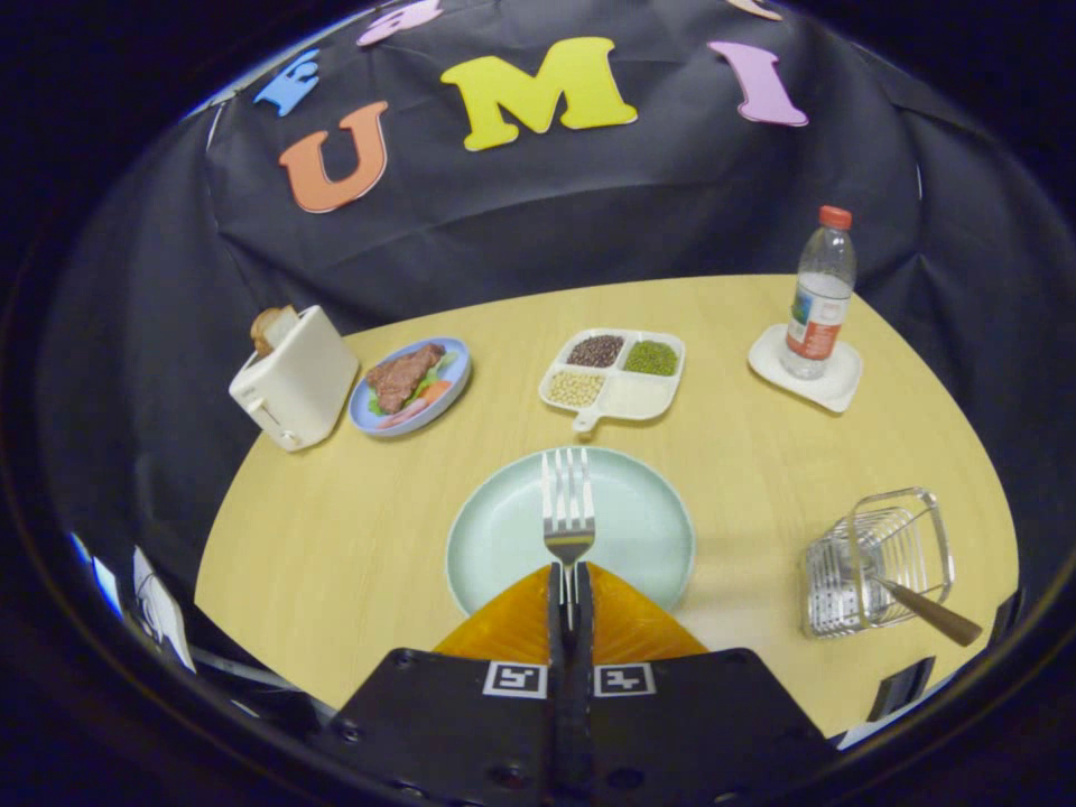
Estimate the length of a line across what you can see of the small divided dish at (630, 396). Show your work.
Physical size ≈ 16.5 cm
Opposite edges: (541, 380), (679, 380)
Size in the image = 679 - 541 = 138 px
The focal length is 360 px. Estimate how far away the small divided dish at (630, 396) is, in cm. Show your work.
Depth = focal length * physical size / size in the image = 360 * 16.5 / 138 = 43.0 cm
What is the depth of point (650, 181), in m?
0.584
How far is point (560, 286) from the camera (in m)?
0.785
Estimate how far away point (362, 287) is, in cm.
73.0
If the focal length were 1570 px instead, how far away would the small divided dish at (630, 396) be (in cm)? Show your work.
Depth = focal length * physical size / size in the image = 1570 * 16.5 / 138 = 187.7 cm
